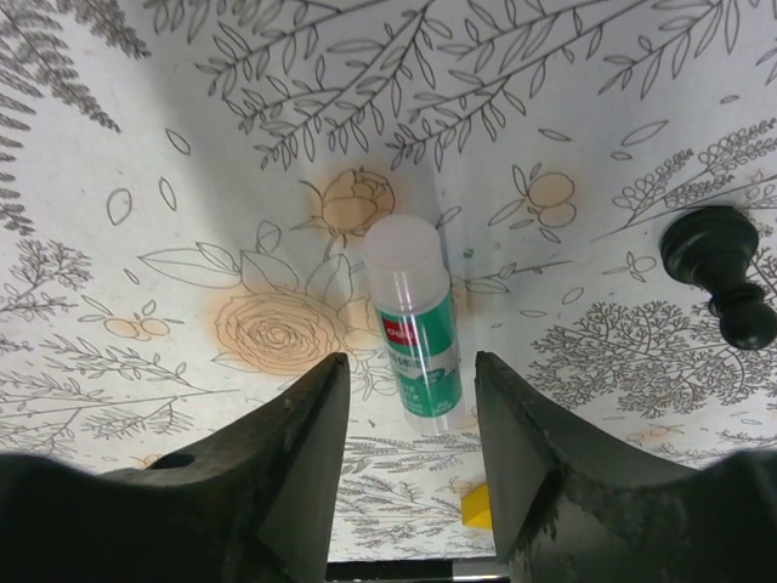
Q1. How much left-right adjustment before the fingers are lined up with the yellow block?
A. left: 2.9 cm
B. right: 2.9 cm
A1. B

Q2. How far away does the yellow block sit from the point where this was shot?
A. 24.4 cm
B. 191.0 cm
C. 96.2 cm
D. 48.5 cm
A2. A

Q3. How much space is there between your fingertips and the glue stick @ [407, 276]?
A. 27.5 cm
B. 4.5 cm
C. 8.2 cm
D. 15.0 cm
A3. B

